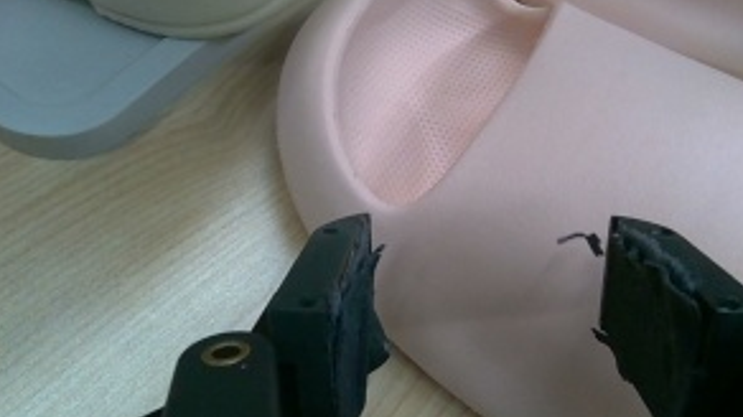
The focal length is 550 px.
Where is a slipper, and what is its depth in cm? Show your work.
Position in the image: (492, 120)
Edges: (476, 410), (637, 36)
Apparent size = sqrt((637 - 476)^2 + (410 - 36)^2) = 407 px
Actual size: about 10.6 cm
Depth = focal length * actual size / apparent size = 550 * 10.6 / 407 = 14.3 cm
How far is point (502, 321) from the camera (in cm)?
13.1
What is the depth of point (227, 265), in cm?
15.3
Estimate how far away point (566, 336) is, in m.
0.111
